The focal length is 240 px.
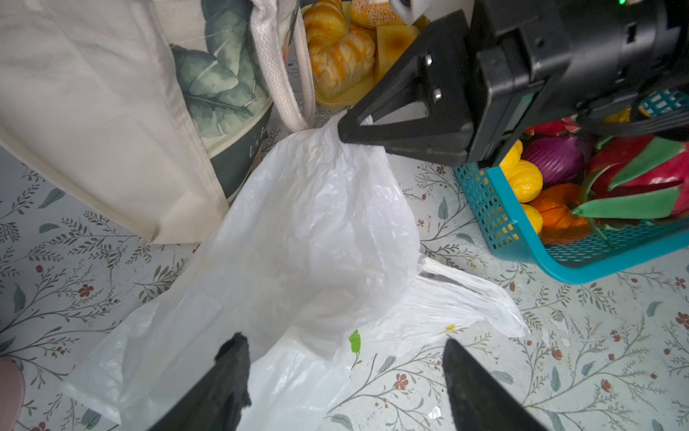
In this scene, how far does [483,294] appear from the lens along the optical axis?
26.8 cm

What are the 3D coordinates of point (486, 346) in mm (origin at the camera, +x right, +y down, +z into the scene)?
(167, 143, 282)

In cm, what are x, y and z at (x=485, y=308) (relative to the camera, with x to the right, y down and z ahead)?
(16.0, 9.8, 27.4)

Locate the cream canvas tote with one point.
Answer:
[93, 111]

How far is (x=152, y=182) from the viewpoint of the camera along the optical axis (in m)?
0.231

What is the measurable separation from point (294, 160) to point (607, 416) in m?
0.419

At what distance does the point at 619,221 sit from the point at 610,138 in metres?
0.101

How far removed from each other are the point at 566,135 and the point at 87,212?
621mm

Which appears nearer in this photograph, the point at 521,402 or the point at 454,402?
the point at 454,402

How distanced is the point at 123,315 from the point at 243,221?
204 millimetres

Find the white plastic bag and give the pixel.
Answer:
(317, 242)

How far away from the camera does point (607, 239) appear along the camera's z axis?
0.242 metres

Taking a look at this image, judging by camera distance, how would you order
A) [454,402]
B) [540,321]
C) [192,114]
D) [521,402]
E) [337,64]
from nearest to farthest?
1. [454,402]
2. [192,114]
3. [521,402]
4. [540,321]
5. [337,64]

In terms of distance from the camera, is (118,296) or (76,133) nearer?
(76,133)

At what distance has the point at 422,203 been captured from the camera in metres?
0.338

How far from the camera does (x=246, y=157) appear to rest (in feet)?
0.775

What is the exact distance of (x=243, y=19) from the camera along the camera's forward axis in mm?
140

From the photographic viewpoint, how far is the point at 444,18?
0.132m

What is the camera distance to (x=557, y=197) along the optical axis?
29.0 cm
